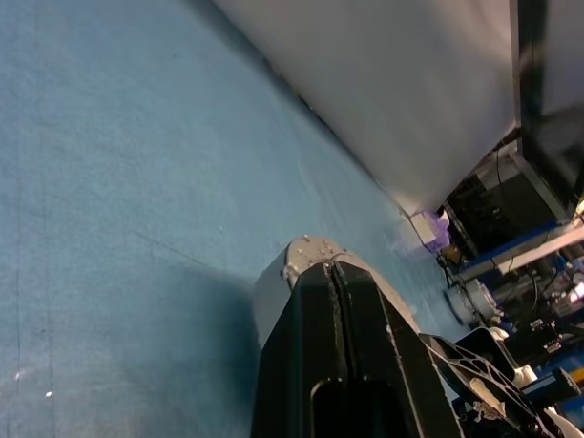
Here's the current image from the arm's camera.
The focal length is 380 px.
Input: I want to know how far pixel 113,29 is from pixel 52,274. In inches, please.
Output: They're about 7.1 inches apart.
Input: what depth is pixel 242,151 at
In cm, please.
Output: About 31.3 centimeters.
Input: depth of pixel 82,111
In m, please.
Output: Depth: 0.179 meters.
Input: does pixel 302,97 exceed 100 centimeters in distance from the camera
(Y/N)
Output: N
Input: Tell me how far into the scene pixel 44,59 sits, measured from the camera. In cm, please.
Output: It's roughly 17.6 centimeters from the lens.
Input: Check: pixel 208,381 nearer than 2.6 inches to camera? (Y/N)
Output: N
